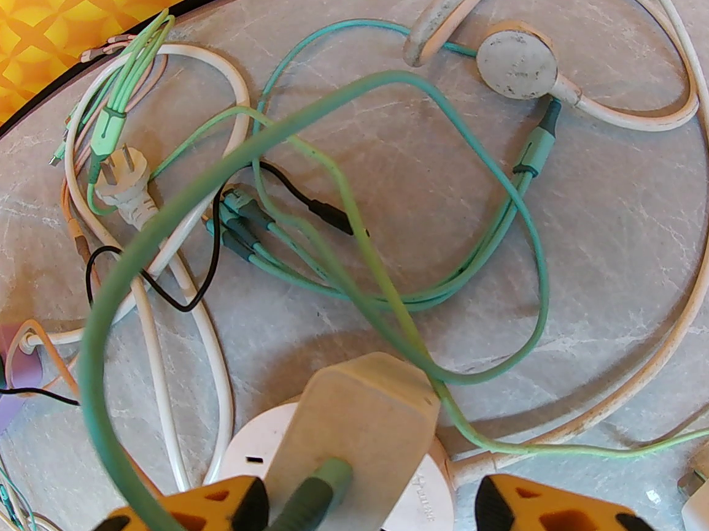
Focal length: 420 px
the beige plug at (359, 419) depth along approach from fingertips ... 7 mm
